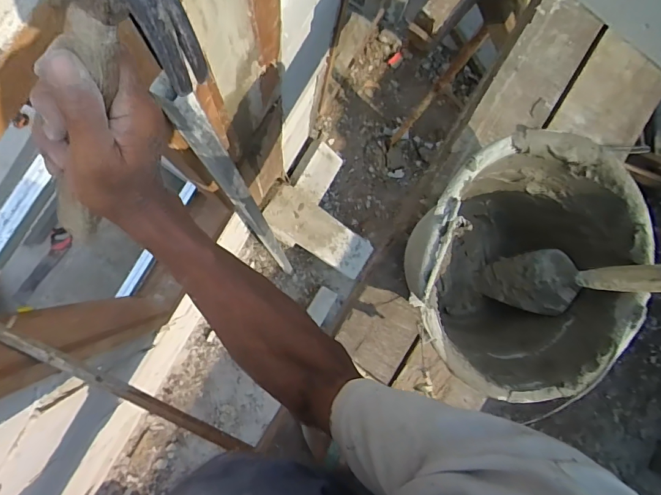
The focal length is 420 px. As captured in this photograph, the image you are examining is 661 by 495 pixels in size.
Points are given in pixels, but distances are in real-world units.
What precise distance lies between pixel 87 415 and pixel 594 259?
149.2cm

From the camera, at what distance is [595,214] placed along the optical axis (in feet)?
1.70

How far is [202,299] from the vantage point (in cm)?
37.1

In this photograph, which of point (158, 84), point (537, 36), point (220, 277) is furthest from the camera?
point (537, 36)

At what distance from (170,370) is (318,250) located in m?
1.18

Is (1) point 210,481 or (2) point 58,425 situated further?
(2) point 58,425

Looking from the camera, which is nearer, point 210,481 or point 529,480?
point 529,480

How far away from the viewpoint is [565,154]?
18.69 inches

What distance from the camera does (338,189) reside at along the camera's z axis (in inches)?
104.08

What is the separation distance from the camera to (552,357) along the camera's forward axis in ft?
1.63

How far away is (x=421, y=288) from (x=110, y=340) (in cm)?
81.1

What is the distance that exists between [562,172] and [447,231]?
0.654 feet

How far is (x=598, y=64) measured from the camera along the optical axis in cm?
71.9

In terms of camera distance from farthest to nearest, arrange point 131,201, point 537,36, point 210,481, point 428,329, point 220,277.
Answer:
1. point 537,36
2. point 428,329
3. point 220,277
4. point 131,201
5. point 210,481

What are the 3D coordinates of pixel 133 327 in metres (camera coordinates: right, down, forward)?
(-0.507, 0.208, 1.083)

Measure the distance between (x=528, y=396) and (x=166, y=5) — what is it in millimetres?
479

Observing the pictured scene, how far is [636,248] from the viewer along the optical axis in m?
0.48

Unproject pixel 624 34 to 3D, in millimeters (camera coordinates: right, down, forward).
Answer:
(473, -343, 675)

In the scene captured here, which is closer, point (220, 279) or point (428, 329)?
point (220, 279)

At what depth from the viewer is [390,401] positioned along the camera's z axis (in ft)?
1.12

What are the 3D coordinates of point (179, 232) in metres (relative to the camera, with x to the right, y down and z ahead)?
(-0.123, -0.012, 0.342)

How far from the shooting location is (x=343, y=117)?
2662 millimetres
